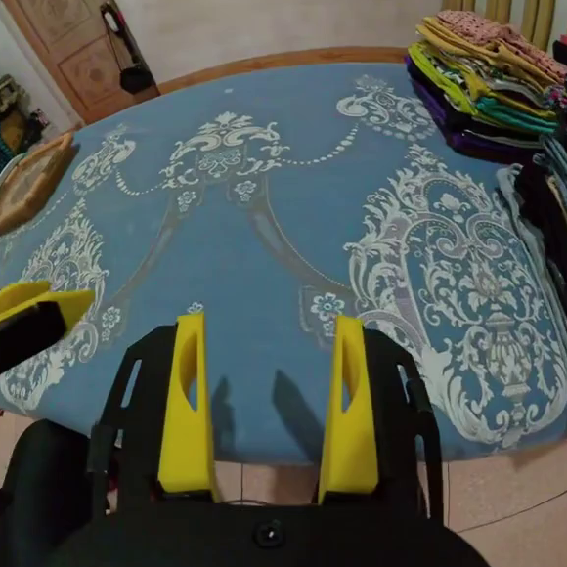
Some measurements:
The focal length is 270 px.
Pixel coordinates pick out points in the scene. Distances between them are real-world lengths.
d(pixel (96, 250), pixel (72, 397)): 13.1 inches.
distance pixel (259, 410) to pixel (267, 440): 1.7 inches.
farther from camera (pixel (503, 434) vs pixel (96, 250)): Pixel (96, 250).
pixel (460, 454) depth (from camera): 10.6 inches.
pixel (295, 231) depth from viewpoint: 18.6 inches.
